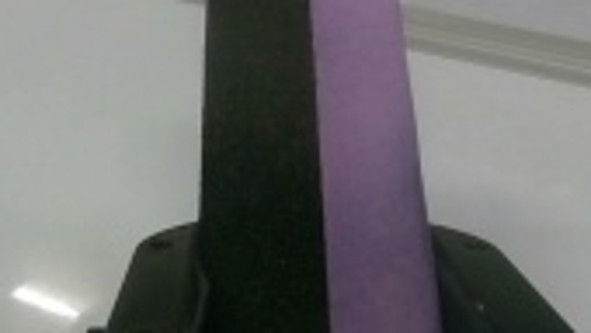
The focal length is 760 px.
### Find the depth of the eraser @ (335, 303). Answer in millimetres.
It's roughly 89 mm from the lens.

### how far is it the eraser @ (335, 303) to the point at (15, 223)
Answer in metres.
Straight line: 0.136 m.

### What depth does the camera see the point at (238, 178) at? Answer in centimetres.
Roughly 10.0 cm from the viewpoint.

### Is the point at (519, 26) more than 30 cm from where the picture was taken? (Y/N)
N

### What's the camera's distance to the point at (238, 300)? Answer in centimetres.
Looks like 8.9 cm.

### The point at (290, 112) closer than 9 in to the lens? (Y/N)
Y

